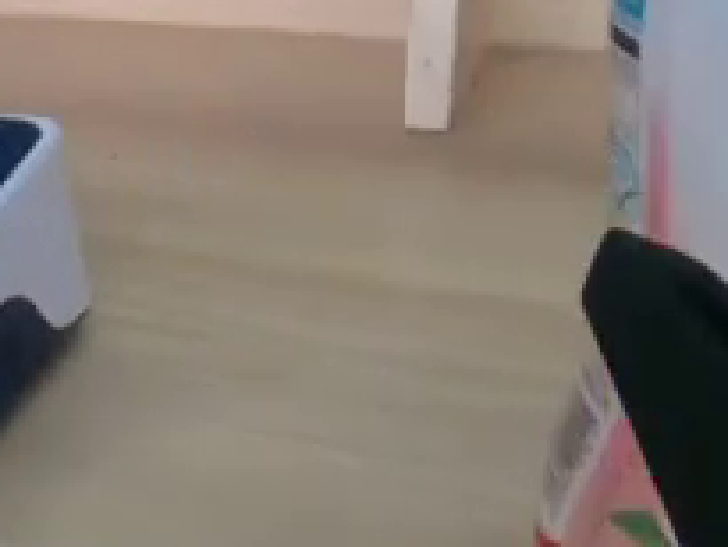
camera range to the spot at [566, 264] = 39.9 centimeters.
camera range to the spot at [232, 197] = 44.2 centimeters.
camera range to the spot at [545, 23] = 55.7 centimeters.
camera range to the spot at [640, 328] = 11.5 centimeters.
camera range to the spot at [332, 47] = 57.4 centimeters.
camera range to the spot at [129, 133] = 49.3 centimeters.
